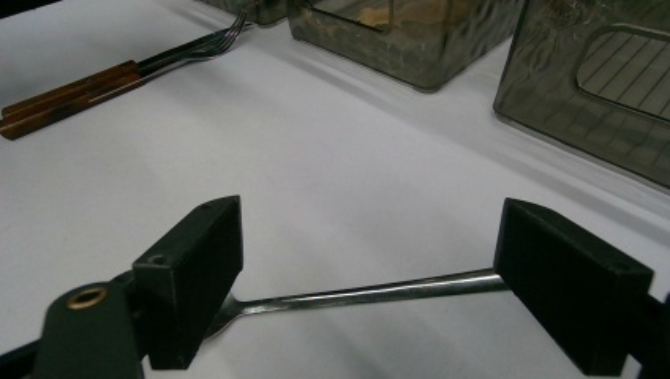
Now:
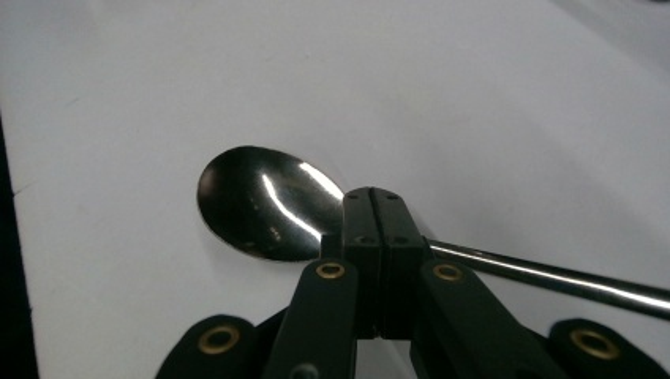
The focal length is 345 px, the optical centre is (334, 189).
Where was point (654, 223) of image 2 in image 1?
[434, 223]
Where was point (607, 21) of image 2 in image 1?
[399, 108]
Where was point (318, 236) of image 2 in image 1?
hidden
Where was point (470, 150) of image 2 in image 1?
[317, 202]
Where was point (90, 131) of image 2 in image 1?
[24, 245]
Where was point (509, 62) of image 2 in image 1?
[341, 141]
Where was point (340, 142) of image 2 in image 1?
hidden
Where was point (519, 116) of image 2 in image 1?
[348, 174]
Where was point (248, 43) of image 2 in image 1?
[158, 159]
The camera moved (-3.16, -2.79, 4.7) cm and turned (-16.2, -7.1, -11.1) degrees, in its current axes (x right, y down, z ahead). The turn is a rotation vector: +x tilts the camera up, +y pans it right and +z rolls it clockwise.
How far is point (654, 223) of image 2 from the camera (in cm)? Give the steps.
Same point in image 1: (434, 223)
Lens distortion: small
Corrected for the turn = (434, 223) rotated by (16.2, 7.1, 11.1) degrees = (484, 149)
Shift in x = 484 - 654 = -170 px
Pixels from centre = 484 - 334 = 150 px
Depth = (focal length * move right - pixels from centre * move ahead) / shift = (345 * (-3.16) - 150 * 4.7) / (-170) = (-1090.2 - 705) / (-170) = -1795.2 / (-170) = 10.6 cm
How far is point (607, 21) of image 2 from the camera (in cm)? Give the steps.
Same point in image 1: (399, 108)
Lens distortion: small
Corrected for the turn = (399, 108) rotated by (16.2, 7.1, 11.1) degrees = (482, 11)
Shift in x = 482 - 607 = -125 px
Pixels from centre = 482 - 334 = 148 px
Depth = (focal length * move right - pixels from centre * move ahead) / shift = (345 * (-3.16) - 148 * 4.7) / (-125) = (-1090.2 - 695.6) / (-125) = -1785.8 / (-125) = 14.3 cm
